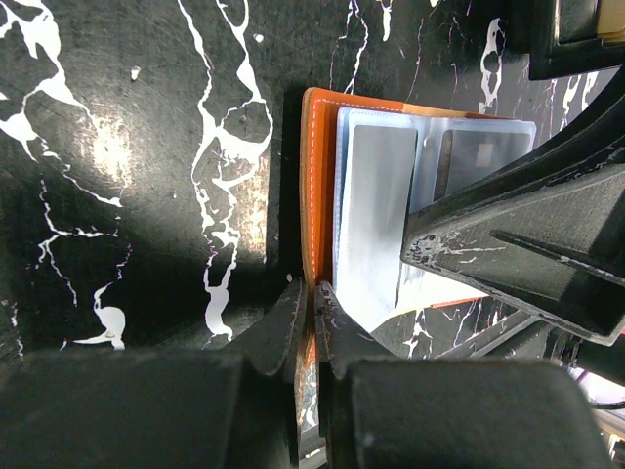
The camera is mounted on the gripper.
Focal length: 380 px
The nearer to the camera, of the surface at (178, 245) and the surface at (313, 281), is the surface at (178, 245).
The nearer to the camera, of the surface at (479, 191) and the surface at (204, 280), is the surface at (204, 280).
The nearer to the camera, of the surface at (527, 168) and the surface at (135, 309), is the surface at (135, 309).
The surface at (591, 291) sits 14.5 cm from the camera.
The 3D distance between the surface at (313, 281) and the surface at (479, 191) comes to 7.9 cm.
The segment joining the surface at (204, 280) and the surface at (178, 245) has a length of 1.6 cm.
